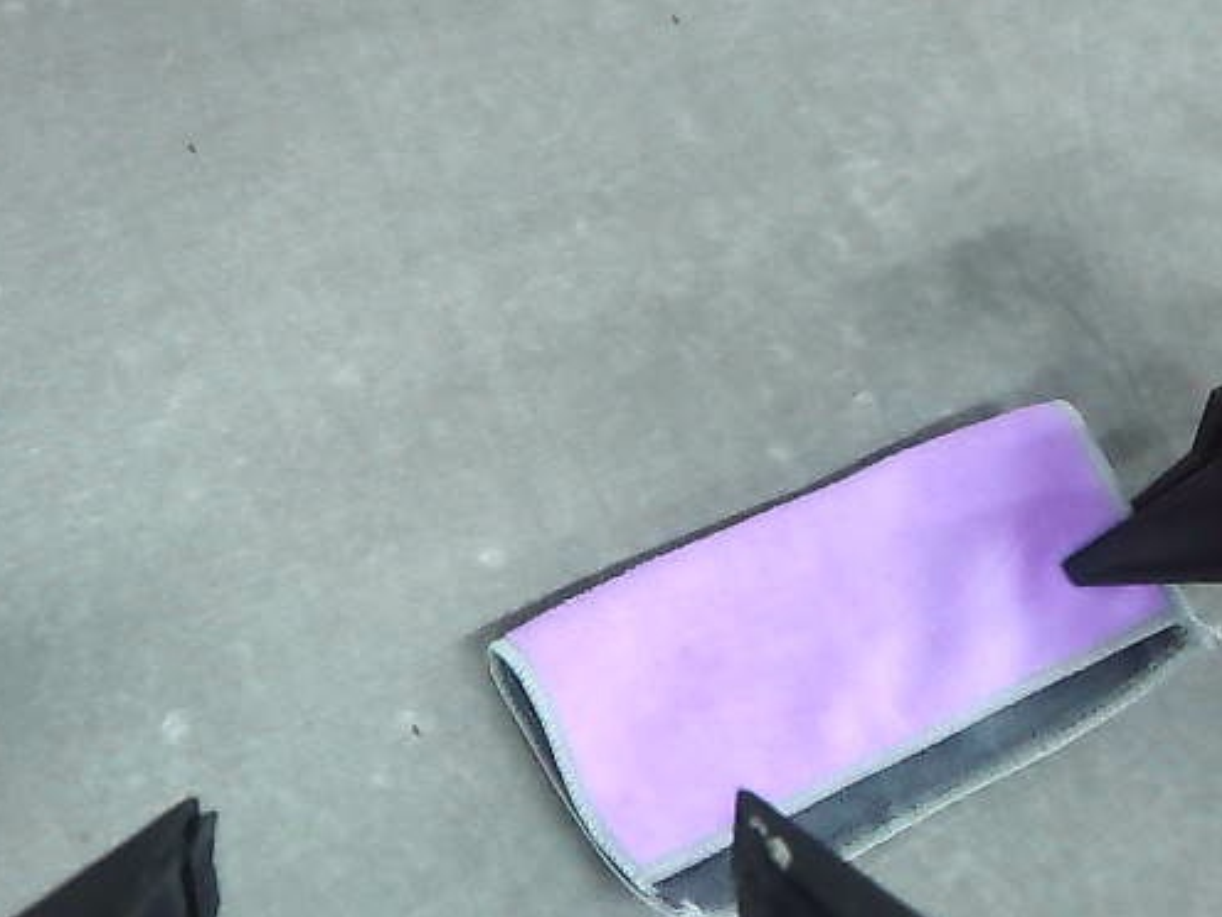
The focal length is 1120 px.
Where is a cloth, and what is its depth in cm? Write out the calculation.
Position in the image: (833, 656)
Edge pixels: (777, 500), (930, 812)
Apparent size = √((930 − 777)² + (812 − 500)²) = 347 px
True size ≈ 12.6 cm
Distance = focal length × true size / apparent size = 1120 × 12.6 / 347 = 40.7 cm
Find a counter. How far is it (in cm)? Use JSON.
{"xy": [141, 346], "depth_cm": 41.4}
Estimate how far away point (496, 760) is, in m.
0.389
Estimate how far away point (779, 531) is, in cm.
42.0
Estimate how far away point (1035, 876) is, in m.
0.413
